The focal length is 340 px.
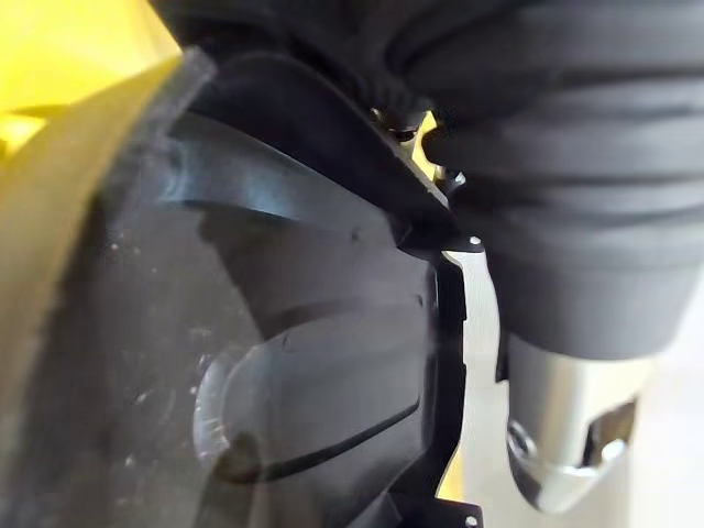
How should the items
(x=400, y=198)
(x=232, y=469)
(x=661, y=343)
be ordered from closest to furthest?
(x=661, y=343)
(x=232, y=469)
(x=400, y=198)

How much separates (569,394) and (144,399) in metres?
0.096

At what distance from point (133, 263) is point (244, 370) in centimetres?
4.6

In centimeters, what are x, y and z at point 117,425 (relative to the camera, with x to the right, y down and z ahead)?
(-5.0, 2.9, 7.1)

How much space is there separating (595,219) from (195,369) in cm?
9.4

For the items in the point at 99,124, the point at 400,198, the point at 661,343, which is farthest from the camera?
the point at 400,198

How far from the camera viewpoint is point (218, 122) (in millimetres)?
87

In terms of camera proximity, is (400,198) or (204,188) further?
(400,198)

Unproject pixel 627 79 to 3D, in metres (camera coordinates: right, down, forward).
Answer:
(0.038, -0.029, 0.049)

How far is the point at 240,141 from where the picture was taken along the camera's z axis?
0.093 m

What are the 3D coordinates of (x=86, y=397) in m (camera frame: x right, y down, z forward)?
(-0.051, 0.021, 0.065)

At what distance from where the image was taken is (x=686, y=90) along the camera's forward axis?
0.163 ft

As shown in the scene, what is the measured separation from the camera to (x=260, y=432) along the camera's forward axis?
109 mm

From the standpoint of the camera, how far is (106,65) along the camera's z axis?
0.094m

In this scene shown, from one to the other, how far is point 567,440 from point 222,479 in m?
0.092

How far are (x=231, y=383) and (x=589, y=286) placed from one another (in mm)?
93

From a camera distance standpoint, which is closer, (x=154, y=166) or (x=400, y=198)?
(x=154, y=166)

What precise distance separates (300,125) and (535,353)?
0.268ft

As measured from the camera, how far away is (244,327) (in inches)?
4.03

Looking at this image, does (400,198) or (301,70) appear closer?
(301,70)

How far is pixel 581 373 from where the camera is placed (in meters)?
0.077

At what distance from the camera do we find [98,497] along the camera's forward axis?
0.067 meters

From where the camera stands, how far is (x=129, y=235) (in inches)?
2.87
